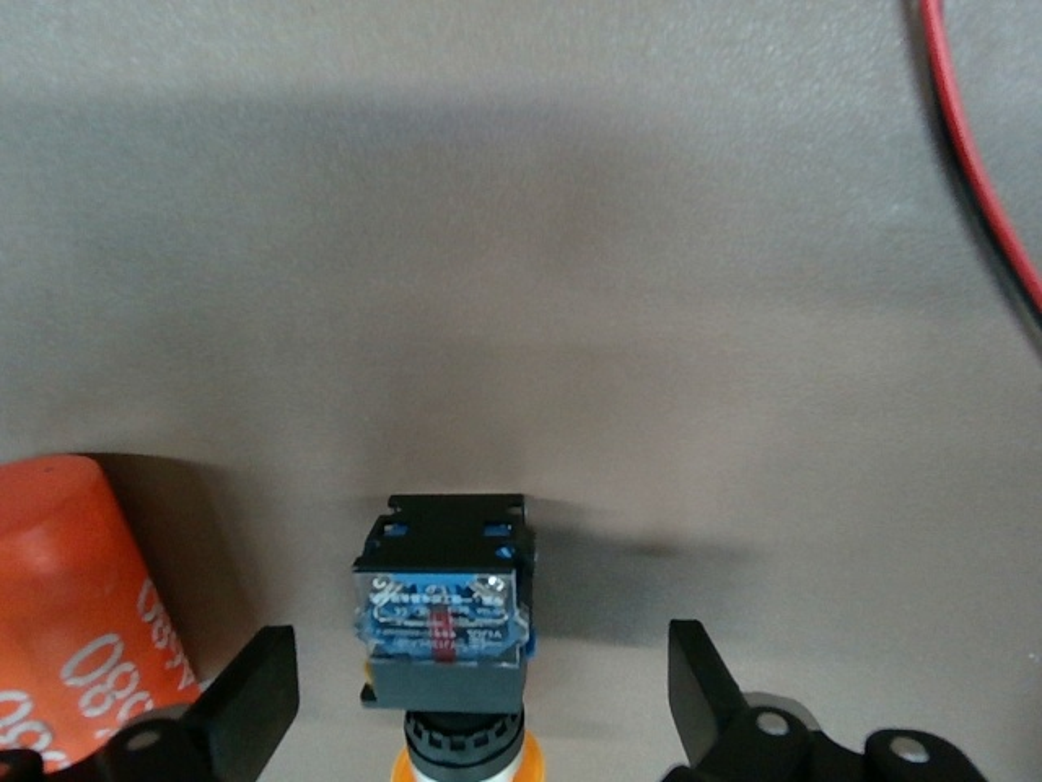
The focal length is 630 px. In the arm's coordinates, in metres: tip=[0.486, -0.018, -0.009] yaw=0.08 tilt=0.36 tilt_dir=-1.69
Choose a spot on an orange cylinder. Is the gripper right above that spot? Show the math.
Orange cylinder: at (91, 655)
Spot straight below the gripper: (486, 636)
Error right in the image: about -0.080 m
Error up in the image: about 0.021 m, ignoring height (the point only appears below the landing spot because of the viewpoint)
Image right, in the arm's axes = (cos(yaw), sin(yaw)) = (cos(0.08), sin(0.08)) = (0.997, 0.080)
Image up, in the arm's axes = (-sin(yaw), cos(yaw)) = (-0.080, 0.997)
Move = error right * image right + error up * image up = -0.080 * (0.997, 0.080) + 0.021 * (-0.080, 0.997) = (-0.081, 0.015) m
New position = tip + move = (0.486, -0.018) + (-0.081, 0.015) = (0.405, -0.003) m
Distance to move = sqrt((-0.081)^2 + 0.015^2) = 0.082 m
Lined up (within 0.02 m)? 0.082 >= 0.02, so no
